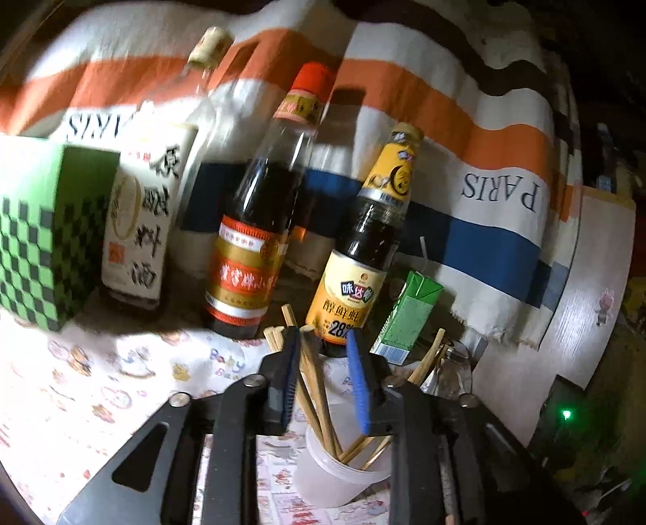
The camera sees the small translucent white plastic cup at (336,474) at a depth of 154 millimeters.
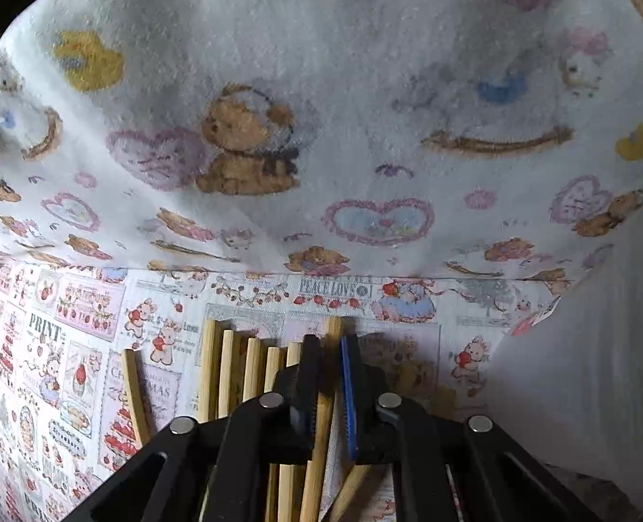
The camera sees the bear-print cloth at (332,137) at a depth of 63 millimeters.
